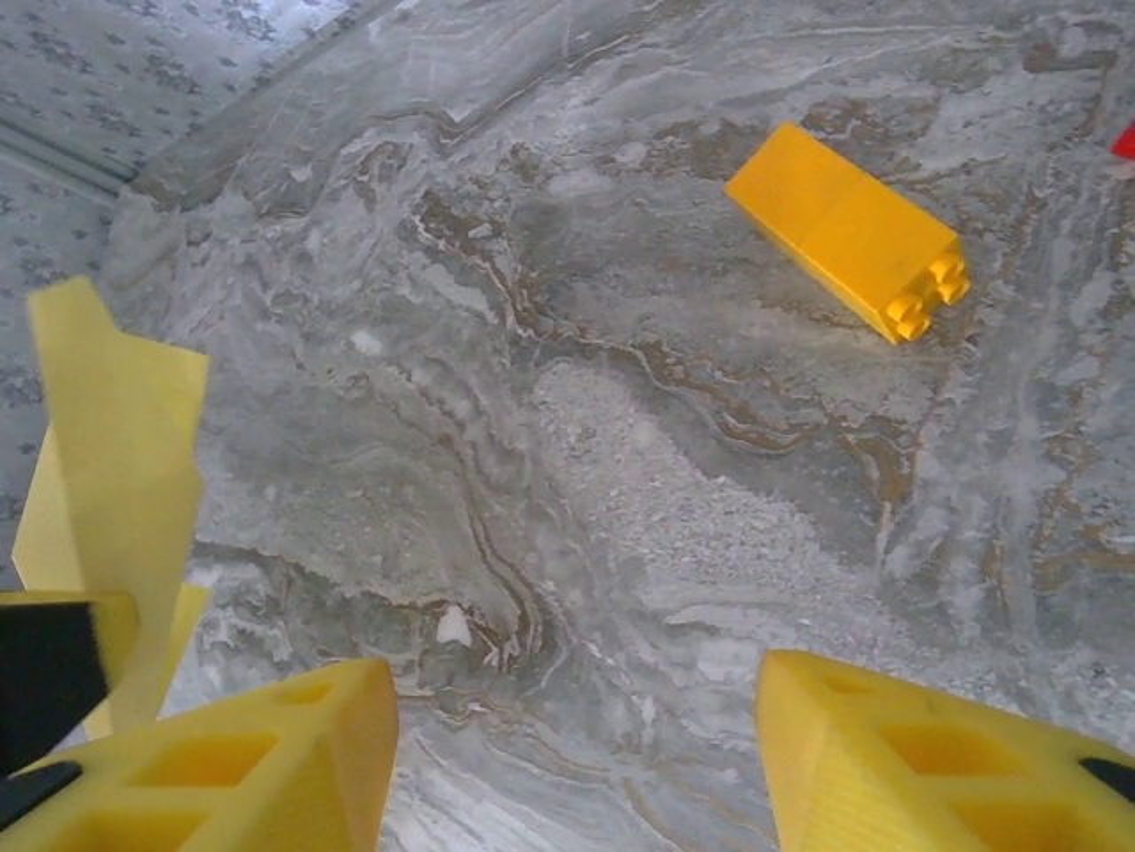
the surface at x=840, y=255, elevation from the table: 3.2 centimetres
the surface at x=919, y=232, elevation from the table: 3.2 centimetres
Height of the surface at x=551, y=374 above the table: 0.0 centimetres
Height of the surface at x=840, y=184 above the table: 3.2 centimetres
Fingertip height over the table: 16.1 centimetres
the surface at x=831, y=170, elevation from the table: 3.2 centimetres
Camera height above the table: 24.3 centimetres
